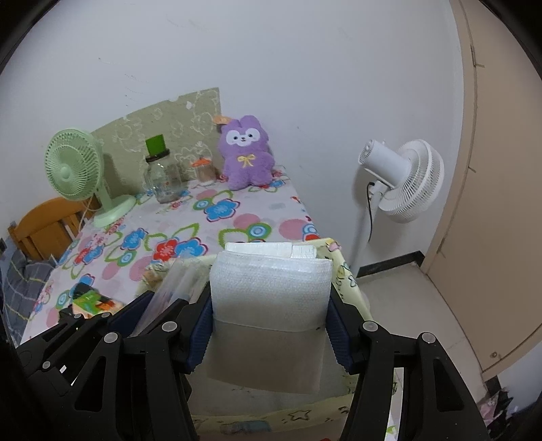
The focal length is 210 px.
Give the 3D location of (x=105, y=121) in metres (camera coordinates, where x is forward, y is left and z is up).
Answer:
(0.461, 0.546, 0.369)

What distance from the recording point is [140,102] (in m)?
0.46

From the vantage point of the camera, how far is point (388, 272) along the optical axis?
1.14 m

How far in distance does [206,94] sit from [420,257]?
4.673 ft

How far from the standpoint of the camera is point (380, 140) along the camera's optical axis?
64.4 centimetres

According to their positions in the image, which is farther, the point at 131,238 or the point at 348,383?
the point at 131,238

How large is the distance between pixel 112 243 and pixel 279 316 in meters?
0.51

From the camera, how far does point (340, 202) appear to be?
78.5cm

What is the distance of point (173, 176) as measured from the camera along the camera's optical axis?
0.51 metres

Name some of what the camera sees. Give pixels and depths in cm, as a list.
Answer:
- open yellow cartoon-print fabric bin (346, 275): 16.2 cm
- white floor fan (403, 180): 52.0 cm
- thick folded white bubble-wrap sheet (271, 290): 9.0 cm

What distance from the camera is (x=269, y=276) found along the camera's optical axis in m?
0.09

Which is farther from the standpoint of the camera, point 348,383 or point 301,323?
point 348,383

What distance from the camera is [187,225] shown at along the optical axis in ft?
1.40

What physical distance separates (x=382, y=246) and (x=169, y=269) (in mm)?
1088

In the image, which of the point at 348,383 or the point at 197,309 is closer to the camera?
the point at 197,309

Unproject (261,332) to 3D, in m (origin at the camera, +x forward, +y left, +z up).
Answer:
(0.092, 0.004, -0.048)

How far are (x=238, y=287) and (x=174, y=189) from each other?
0.52m

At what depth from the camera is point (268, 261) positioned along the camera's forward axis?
9.4 cm
